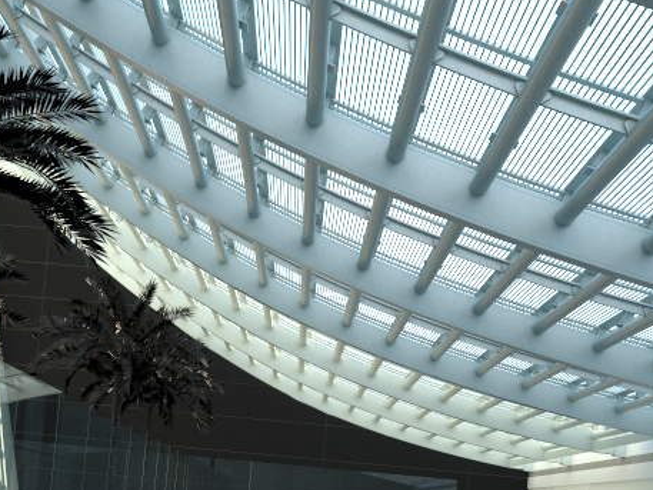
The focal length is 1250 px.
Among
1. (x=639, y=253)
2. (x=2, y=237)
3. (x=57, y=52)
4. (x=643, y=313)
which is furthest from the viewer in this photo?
(x=2, y=237)

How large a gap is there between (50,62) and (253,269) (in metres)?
7.10

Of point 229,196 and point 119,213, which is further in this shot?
point 119,213

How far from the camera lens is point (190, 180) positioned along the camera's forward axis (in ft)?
65.8

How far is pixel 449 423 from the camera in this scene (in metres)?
37.0

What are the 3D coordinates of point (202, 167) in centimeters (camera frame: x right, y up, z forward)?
(-187, 113, 1905)

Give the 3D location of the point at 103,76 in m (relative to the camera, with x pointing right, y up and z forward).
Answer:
(-3.03, 2.25, 17.31)

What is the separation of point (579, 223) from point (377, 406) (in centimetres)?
2432

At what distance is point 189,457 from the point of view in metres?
42.3

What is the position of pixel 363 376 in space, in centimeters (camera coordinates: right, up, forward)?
(95, -332, 3166)

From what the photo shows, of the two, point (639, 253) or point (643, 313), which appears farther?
point (643, 313)

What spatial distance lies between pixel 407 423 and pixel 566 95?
89.7ft

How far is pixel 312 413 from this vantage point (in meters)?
44.0

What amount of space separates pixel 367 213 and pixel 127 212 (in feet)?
33.8

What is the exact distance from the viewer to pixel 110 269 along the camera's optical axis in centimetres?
4440

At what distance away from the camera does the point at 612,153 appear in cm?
1145

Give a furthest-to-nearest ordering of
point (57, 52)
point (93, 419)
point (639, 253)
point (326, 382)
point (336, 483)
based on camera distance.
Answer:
point (336, 483) → point (326, 382) → point (93, 419) → point (57, 52) → point (639, 253)

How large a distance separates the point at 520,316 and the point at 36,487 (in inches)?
310

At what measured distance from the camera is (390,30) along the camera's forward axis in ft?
36.4

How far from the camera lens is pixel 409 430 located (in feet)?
143

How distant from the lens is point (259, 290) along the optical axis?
84.9 ft

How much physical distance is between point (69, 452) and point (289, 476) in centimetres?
2296

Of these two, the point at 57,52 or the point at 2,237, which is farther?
the point at 2,237
